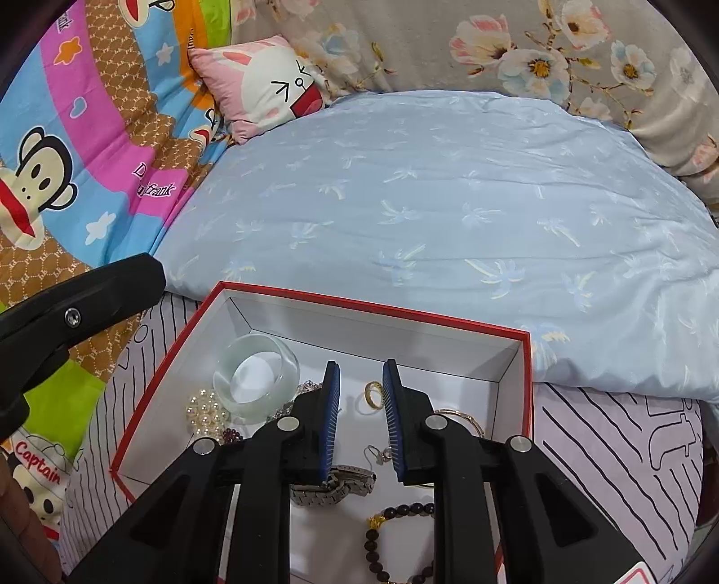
Query: Which of these two is further from the camera: the surface at (303, 453), the surface at (307, 173)?
1) the surface at (307, 173)
2) the surface at (303, 453)
Result: 1
Query: Which of these two is further from the camera: the surface at (516, 276), the surface at (534, 412)?
1) the surface at (516, 276)
2) the surface at (534, 412)
Result: 1
Query: Which of these two is further from the camera: the surface at (335, 319), the surface at (231, 235)?
1) the surface at (335, 319)
2) the surface at (231, 235)
Result: 2
Query: How far does the camera sit from the surface at (505, 424)?
1) 0.45m
2) 0.14m
3) 0.25m
4) 0.08m
Result: 2
Query: What's the spatial distance between the surface at (534, 412) and the surface at (516, 276)?
1) 0.23m
2) 0.11m
Result: 2
